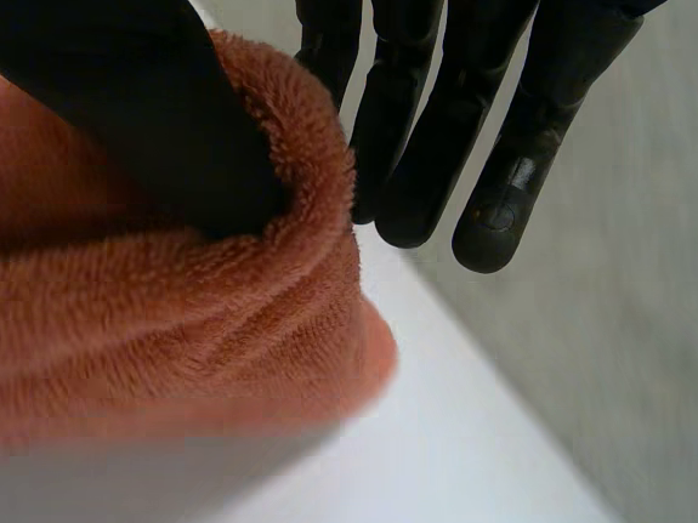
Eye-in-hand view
For this photo, is pixel (521, 379) or pixel (685, 194) closer to the camera?
Going with pixel (685, 194).

distance from camera to pixel (602, 253) (cm)?
The depth is 52.8 cm.

Range to pixel (645, 515) (cm)?
Maybe 52.4 cm.

distance pixel (521, 379) and pixel (602, 253)
Give it in cm.
Just about 17.1 cm.

In this picture, how far from the camera is pixel (404, 260) (cm)?
61.1 cm from the camera.

please estimate depth for pixel (584, 424)
Give it in cm.
Maybe 54.5 cm.

How much distance separates the camera from pixel (679, 92) (cm)?
49.0 cm.

